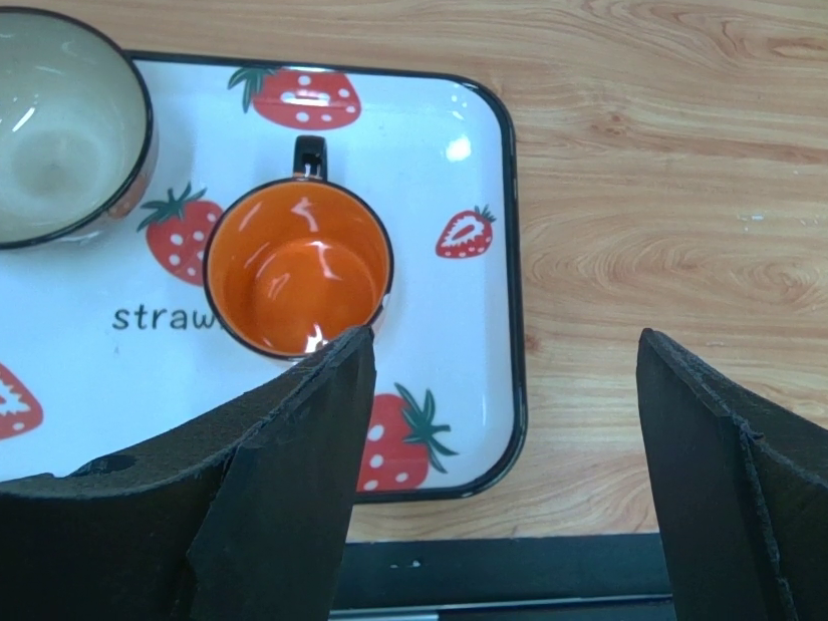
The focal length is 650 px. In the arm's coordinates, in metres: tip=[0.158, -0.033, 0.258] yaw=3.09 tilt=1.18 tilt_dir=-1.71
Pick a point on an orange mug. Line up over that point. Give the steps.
Orange mug: pixel (299, 268)
Going straight down, the gripper lands at: (421, 420)
Gap right in the image: about -0.076 m
Gap up in the image: about 0.085 m
Image right, in the arm's axes = (cos(yaw), sin(yaw)) = (cos(3.09), sin(3.09)) = (-0.999, 0.052)
Image up, in the arm's axes = (-sin(yaw), cos(yaw)) = (-0.052, -0.999)
Move = gap right * image right + gap up * image up = -0.076 * (-0.999, 0.052) + 0.085 * (-0.052, -0.999) = (0.072, -0.089) m
Target = tip + move = (0.158, -0.033) + (0.072, -0.089) = (0.230, -0.122) m
Length of the move = sqrt(0.072^2 + (-0.089)^2) = 0.114 m
Lined up before the move (within 0.02 m)? 0.114 >= 0.02, so no
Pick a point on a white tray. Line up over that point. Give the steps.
White tray: pixel (462, 154)
Going straight down, the gripper lands at: (421, 420)
Gap right in the image: about 0.018 m
Gap up in the image: about 0.172 m
Image right, in the arm's axes = (cos(yaw), sin(yaw)) = (cos(3.09), sin(3.09)) = (-0.999, 0.052)
Image up, in the arm's axes = (-sin(yaw), cos(yaw)) = (-0.052, -0.999)
Move = gap right * image right + gap up * image up = 0.018 * (-0.999, 0.052) + 0.172 * (-0.052, -0.999) = (-0.027, -0.171) m
Target = tip + move = (0.158, -0.033) + (-0.027, -0.171) = (0.131, -0.204) m
Length of the move = sqrt((-0.027)^2 + (-0.171)^2) = 0.173 m
Lined up before the move (within 0.02 m)? 0.173 >= 0.02, so no
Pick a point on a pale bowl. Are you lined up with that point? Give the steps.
Pale bowl: pixel (0, 124)
Going straight down, the gripper lands at: (421, 420)
Gap right in the image: about -0.236 m
Gap up in the image: about 0.146 m
Image right, in the arm's axes = (cos(yaw), sin(yaw)) = (cos(3.09), sin(3.09)) = (-0.999, 0.052)
Image up, in the arm's axes = (-sin(yaw), cos(yaw)) = (-0.052, -0.999)
Move = gap right * image right + gap up * image up = -0.236 * (-0.999, 0.052) + 0.146 * (-0.052, -0.999) = (0.228, -0.158) m
Target = tip + move = (0.158, -0.033) + (0.228, -0.158) = (0.386, -0.191) m
Length of the move = sqrt(0.228^2 + (-0.158)^2) = 0.277 m
Lined up (within 0.02 m)? 0.277 >= 0.02, so no
